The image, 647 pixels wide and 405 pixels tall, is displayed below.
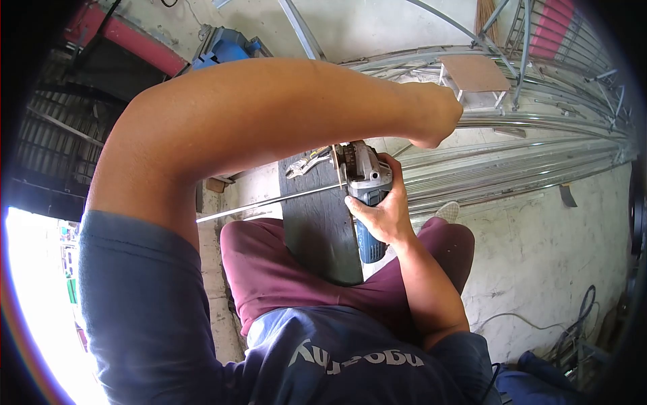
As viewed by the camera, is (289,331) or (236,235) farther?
(236,235)

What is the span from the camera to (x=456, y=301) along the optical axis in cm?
31.7

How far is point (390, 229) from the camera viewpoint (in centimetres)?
33.6

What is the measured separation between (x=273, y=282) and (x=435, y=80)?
1.413m

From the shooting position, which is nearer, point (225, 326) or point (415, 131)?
point (415, 131)

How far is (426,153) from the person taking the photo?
1002 mm

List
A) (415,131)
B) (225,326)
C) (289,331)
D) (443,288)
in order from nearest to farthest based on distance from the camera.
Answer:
(415,131) < (289,331) < (443,288) < (225,326)

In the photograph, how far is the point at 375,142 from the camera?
1077 millimetres

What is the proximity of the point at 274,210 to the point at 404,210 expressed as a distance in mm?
957

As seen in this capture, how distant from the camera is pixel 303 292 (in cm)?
49.4

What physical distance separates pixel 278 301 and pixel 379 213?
35.7 cm

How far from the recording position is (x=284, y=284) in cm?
51.2

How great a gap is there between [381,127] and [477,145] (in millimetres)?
1117

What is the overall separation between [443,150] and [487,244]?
22.13 inches

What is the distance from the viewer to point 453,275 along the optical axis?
1.311ft

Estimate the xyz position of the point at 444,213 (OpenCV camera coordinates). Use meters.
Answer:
(0.551, 0.030, 0.877)

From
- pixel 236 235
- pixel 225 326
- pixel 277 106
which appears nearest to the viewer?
pixel 277 106

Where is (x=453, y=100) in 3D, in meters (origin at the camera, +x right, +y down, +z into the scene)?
(0.164, -0.139, 0.209)

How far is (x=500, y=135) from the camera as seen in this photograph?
87.2cm

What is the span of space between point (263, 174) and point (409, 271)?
1.164m

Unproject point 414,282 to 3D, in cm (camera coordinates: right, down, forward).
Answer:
(16.0, 14.0, 34.4)

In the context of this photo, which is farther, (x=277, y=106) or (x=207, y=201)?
(x=207, y=201)

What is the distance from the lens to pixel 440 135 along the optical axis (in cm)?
21.6
